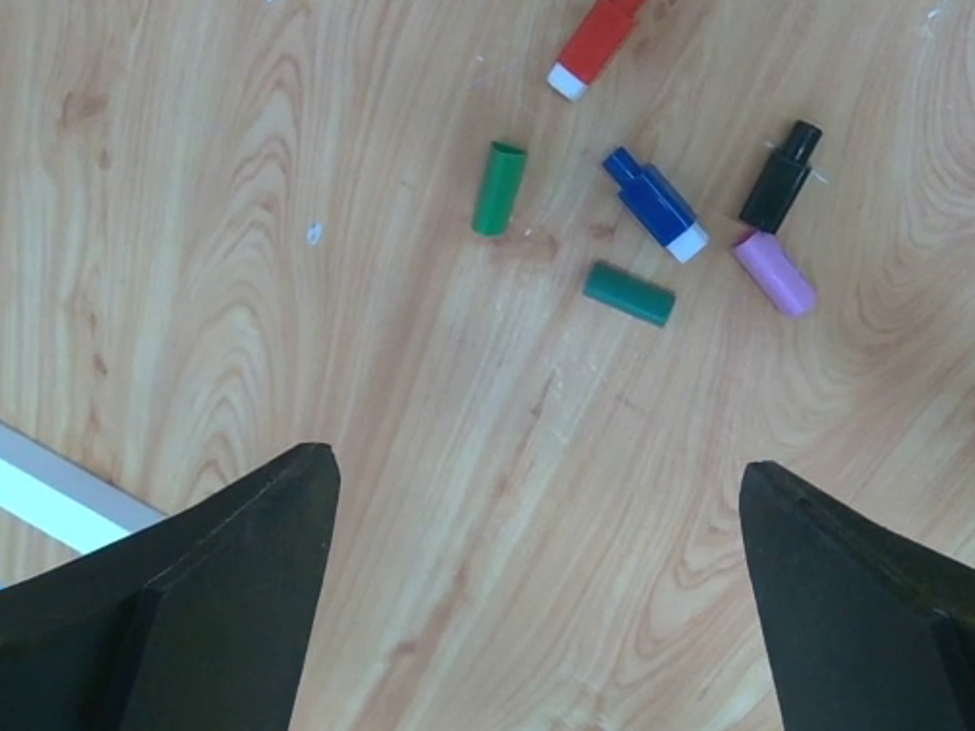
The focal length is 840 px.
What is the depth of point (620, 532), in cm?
33.2
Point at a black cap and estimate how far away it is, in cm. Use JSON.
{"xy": [786, 169], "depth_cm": 24.9}
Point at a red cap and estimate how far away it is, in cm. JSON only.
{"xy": [610, 20], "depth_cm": 24.7}
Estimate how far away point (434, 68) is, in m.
0.28
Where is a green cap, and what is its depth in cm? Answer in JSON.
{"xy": [507, 159], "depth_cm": 27.4}
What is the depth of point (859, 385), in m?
0.28
